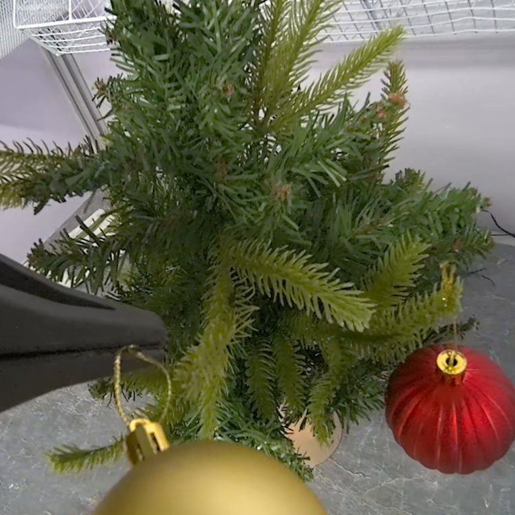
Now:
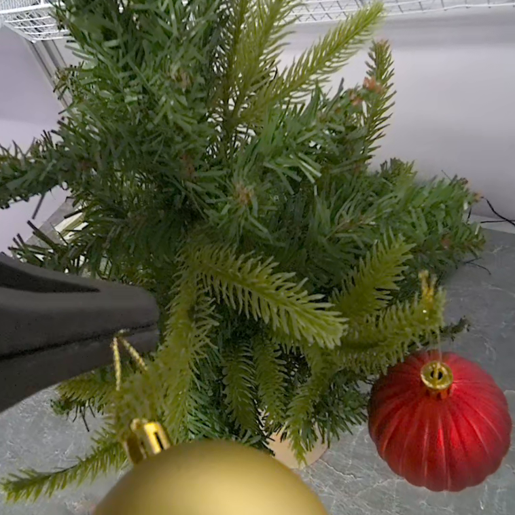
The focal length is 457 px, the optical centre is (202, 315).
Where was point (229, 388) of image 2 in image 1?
[251, 380]
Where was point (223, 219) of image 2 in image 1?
[259, 216]
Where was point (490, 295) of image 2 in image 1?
[494, 304]
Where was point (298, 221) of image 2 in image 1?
[318, 225]
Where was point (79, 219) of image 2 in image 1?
[117, 217]
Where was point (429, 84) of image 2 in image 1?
[443, 103]
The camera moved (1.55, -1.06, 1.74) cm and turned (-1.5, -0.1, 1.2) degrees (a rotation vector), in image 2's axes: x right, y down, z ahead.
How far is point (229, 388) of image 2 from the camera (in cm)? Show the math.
Match in image 1: (251, 380)
Lens distortion: small
Corrected for the turn = (251, 380) rotated by (1.5, 0.1, -1.2) degrees = (253, 367)
Parallax in x = 253 - 229 = 24 px
Pixels from centre = 253 - 202 = 51 px
Depth = (focal length * move right - pixels from centre * move ahead) / parallax = (457 * 1.55 - 51 * 1.74) / 24 = (708.35 - 88.74) / 24 = 619.61 / 24 = 25.8 cm
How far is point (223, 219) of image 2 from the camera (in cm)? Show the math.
Match in image 1: (259, 216)
Lens distortion: small, but non-square pixels can throw off triangulation
Depth by eye ≈ 17.9 cm
